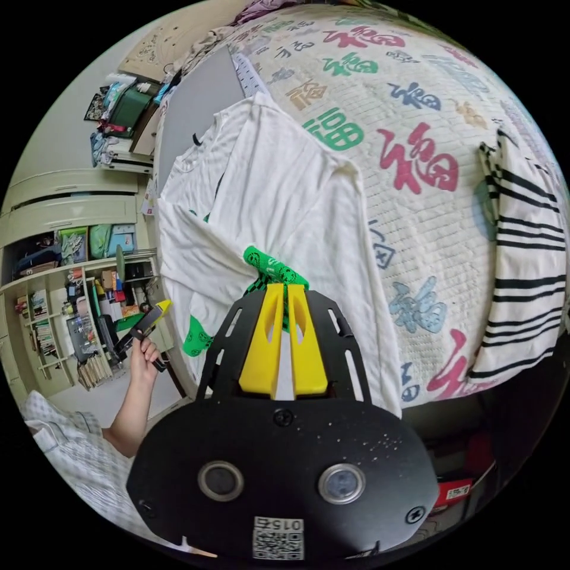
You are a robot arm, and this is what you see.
1. What's the camera depth reading for the point at (397, 396) in mm? No need to be exact. Use a full sentence.
Measured from the camera, the point at (397, 396) is 209 millimeters away.
2. Of the point at (342, 292) and the point at (157, 411), which one is farther from the camera? Use a full sentence.
As for the point at (157, 411) and the point at (342, 292), the farther away is the point at (157, 411).
3. What depth would a depth sensor at the camera report for the point at (349, 227) in mm? No need to be exact. Use a full sentence.
The point at (349, 227) is at a depth of 202 millimeters.
4. Is the point at (390, 218) nearer than 400 millimeters to the camera or not?
Yes.
5. Estimate the distance between the camera and the point at (383, 215). (Unit: mm) No need to be exact. Use a full sentence.
The point at (383, 215) has a depth from the camera of 180 millimeters.
6. How far is the point at (333, 263) from where the picture was taken in mm? No need to be exact. Use a full sentence.
The point at (333, 263) is at a depth of 221 millimeters.
7. distance the point at (157, 411) and the point at (397, 396)
(Unit: mm) No need to be exact. Use a full sentence.
The point at (157, 411) and the point at (397, 396) sit about 3116 millimeters from each other.
